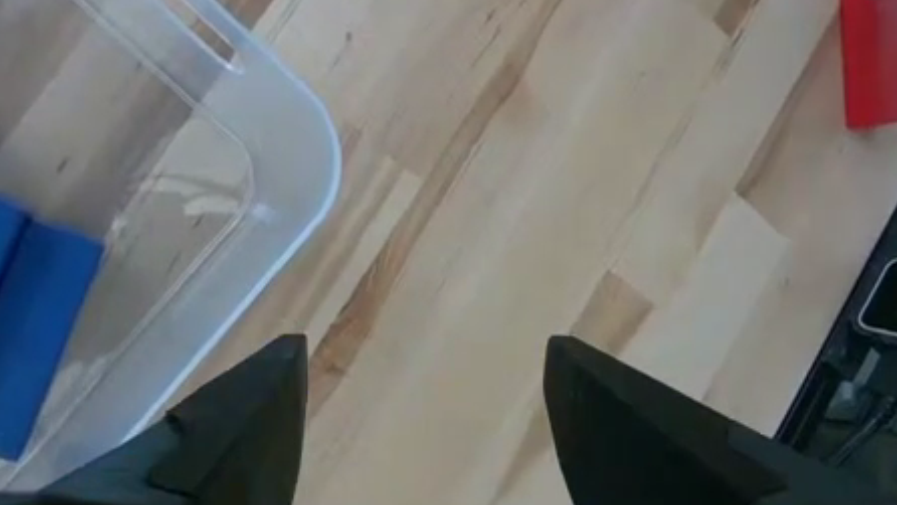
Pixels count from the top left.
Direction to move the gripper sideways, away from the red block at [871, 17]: left.
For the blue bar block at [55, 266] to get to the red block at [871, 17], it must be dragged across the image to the right.
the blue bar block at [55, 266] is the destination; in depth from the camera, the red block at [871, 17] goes closer
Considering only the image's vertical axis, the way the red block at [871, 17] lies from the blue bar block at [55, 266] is up.
